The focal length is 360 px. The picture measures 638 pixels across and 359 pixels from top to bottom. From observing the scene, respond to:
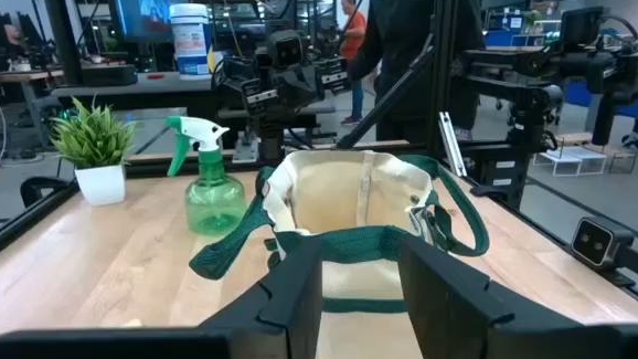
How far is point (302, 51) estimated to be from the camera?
570 mm

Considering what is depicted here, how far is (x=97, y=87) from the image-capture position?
104.2 centimetres

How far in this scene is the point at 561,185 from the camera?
301.3 centimetres

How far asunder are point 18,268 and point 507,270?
58.4 cm

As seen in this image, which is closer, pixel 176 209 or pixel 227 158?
pixel 176 209

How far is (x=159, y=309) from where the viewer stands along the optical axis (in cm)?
36.0

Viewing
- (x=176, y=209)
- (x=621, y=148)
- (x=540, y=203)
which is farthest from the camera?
(x=621, y=148)

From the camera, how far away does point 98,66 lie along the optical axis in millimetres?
1039

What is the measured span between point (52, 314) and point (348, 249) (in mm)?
341

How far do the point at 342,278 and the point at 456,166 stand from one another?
1.924 feet

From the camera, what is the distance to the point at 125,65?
1.055 metres

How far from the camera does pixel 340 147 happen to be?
76.9cm

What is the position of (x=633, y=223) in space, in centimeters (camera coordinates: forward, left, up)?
(234.3, -211.5, -29.8)

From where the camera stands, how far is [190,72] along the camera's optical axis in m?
1.122

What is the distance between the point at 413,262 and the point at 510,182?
2.849ft

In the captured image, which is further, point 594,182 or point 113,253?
point 594,182

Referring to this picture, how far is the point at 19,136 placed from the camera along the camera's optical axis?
14.490 ft

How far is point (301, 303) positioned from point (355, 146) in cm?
77.0

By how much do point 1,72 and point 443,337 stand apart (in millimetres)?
5685

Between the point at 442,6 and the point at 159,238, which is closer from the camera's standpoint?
the point at 159,238

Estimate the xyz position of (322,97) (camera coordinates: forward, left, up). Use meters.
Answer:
(0.591, -0.007, 0.134)

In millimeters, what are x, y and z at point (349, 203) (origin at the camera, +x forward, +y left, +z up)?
(321, -27, -22)

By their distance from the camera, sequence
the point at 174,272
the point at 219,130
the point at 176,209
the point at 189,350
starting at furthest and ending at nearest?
the point at 176,209
the point at 219,130
the point at 174,272
the point at 189,350
